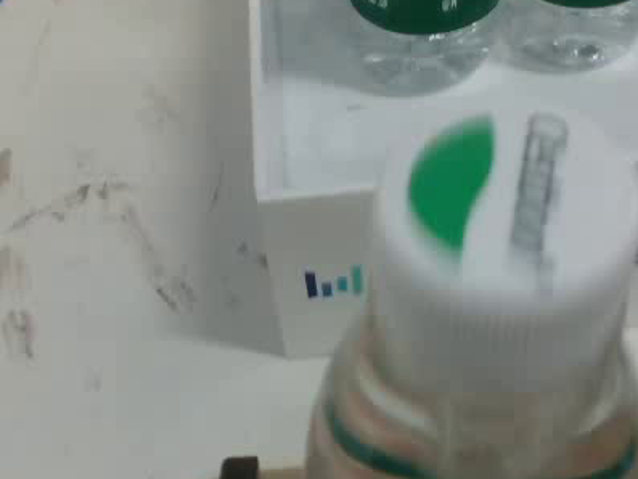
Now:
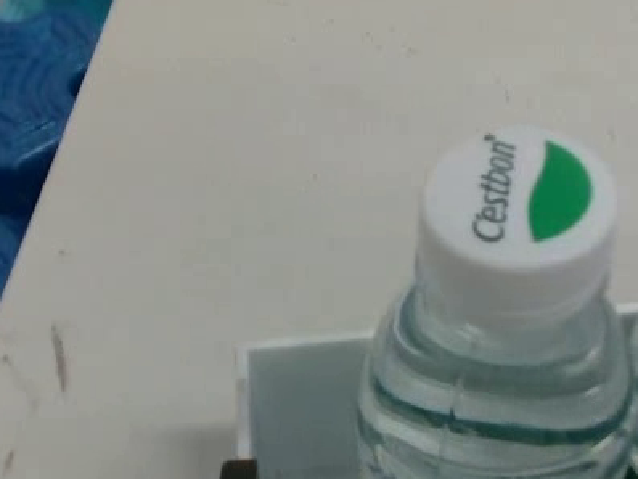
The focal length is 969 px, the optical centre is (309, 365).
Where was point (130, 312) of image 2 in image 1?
out of view
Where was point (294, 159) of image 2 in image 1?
out of view
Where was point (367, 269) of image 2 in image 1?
out of view
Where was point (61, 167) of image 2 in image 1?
out of view
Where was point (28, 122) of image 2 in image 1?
out of view
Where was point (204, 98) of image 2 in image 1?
out of view
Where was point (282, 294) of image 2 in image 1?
out of view
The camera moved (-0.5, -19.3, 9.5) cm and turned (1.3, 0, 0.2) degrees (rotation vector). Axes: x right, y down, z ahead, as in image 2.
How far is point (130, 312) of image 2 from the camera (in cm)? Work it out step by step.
Same point in image 1: out of view, so can't triangulate
Estimated depth ≈ 38.9 cm
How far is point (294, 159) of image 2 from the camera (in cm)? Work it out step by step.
Same point in image 1: out of view, so can't triangulate
Estimated depth ≈ 43.0 cm
